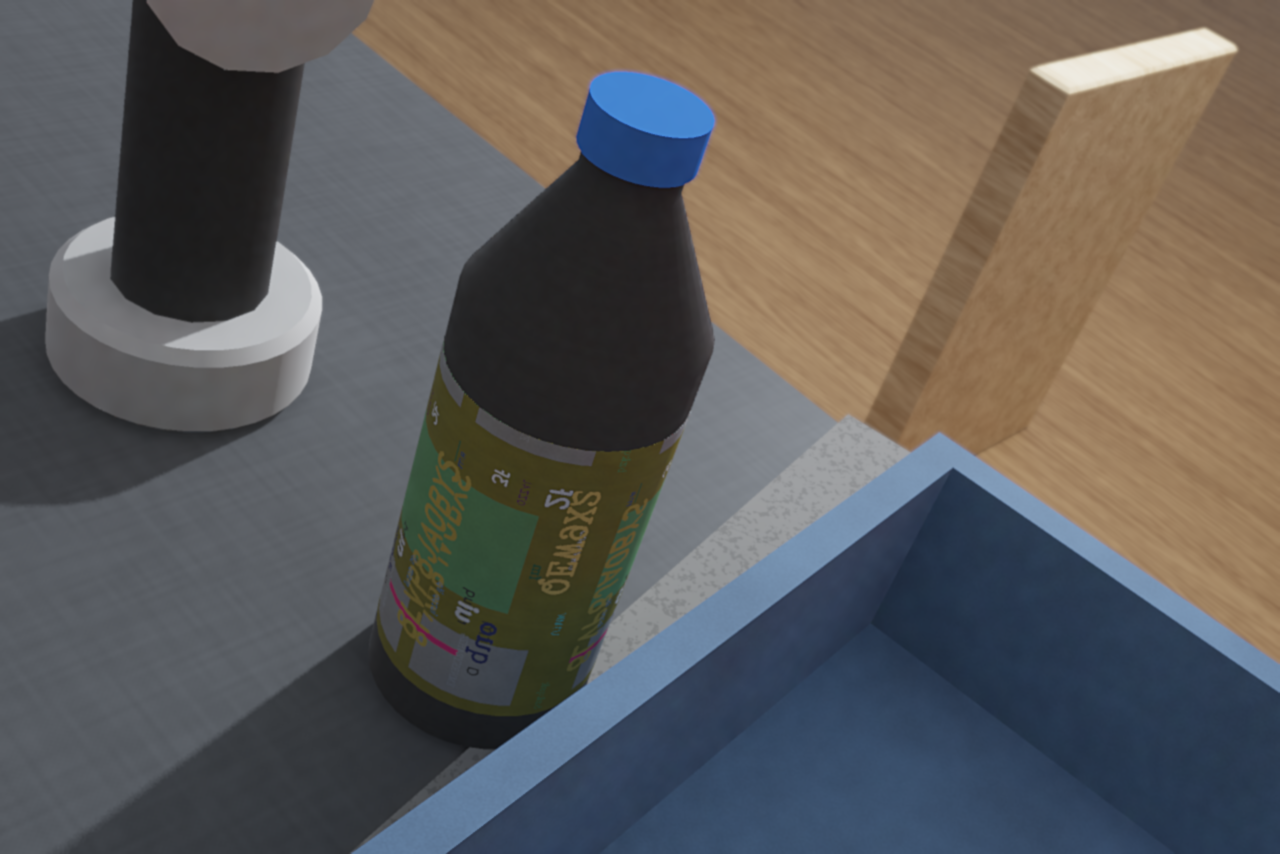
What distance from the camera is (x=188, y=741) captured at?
416 millimetres

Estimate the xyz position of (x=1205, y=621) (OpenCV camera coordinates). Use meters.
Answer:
(0.169, 0.058, 0.454)

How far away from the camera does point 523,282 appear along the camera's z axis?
36.0cm

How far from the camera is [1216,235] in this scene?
9.102 ft

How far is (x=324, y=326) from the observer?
1.894 feet

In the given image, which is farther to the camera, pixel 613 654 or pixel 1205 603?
pixel 1205 603

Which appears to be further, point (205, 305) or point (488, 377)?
point (205, 305)

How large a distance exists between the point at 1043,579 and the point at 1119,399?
6.008 ft

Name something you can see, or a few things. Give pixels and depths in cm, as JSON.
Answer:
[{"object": "bottle", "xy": [549, 427], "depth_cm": 36.6}]

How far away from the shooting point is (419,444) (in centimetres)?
40.6

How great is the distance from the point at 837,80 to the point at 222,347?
248.3 centimetres

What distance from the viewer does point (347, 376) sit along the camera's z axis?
558mm

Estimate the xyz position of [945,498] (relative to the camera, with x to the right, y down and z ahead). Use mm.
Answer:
(98, 23, 486)

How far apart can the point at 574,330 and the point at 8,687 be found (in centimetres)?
19.0

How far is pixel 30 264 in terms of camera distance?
0.56m

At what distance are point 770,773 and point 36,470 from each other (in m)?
0.25

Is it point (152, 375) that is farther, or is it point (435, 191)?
point (435, 191)

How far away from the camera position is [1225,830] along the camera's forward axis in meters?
0.46
